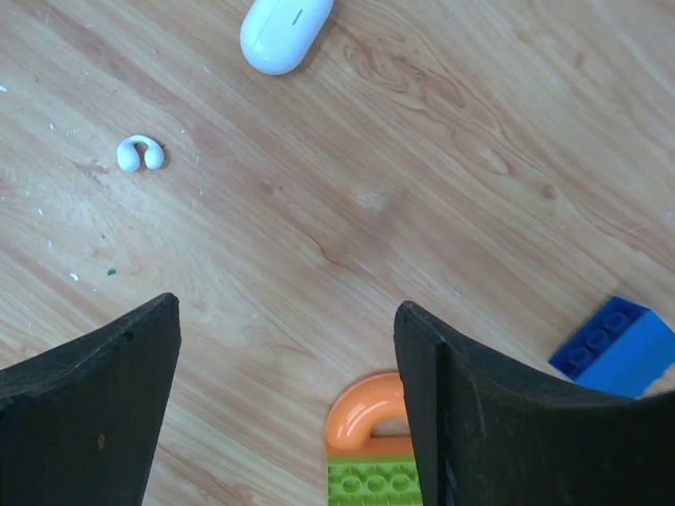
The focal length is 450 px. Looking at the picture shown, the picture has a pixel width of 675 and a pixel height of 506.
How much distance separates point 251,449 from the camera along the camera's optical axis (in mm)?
318

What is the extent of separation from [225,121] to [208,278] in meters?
0.10

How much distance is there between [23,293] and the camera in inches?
11.23

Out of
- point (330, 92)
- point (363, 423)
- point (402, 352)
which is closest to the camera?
point (402, 352)

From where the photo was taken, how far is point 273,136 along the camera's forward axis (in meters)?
0.28

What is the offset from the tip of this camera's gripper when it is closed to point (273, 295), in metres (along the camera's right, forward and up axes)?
(-0.026, 0.152, -0.011)

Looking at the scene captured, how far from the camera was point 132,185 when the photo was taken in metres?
0.28

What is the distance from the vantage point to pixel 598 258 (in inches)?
12.45

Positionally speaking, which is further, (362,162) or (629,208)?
(629,208)

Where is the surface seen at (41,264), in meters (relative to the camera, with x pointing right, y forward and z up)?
(-0.195, 0.283, -0.007)

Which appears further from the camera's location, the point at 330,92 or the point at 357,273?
the point at 357,273

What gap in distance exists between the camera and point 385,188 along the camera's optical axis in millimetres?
295

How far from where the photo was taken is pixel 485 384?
77mm

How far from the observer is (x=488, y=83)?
290mm

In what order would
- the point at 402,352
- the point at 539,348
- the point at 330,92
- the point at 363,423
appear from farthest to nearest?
the point at 539,348, the point at 363,423, the point at 330,92, the point at 402,352

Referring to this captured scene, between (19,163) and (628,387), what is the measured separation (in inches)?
16.17

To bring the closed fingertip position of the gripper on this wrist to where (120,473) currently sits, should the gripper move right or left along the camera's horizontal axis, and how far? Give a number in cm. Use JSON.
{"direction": "left", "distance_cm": 3.1}

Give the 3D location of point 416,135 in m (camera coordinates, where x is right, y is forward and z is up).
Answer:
(0.049, 0.292, 0.075)

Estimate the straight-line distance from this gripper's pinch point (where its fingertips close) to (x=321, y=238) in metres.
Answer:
0.15

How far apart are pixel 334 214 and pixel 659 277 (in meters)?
0.23

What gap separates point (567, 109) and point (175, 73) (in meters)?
0.25

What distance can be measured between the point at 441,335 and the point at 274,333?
21.2 centimetres

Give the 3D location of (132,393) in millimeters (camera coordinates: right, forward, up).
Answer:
(-48, 103, -33)

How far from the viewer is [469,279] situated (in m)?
0.31

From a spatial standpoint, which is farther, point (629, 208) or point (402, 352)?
point (629, 208)

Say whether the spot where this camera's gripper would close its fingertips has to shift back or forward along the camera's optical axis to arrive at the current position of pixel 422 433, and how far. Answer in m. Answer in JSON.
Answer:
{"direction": "back", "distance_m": 0.033}

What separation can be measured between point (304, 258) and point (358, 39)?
0.463 ft
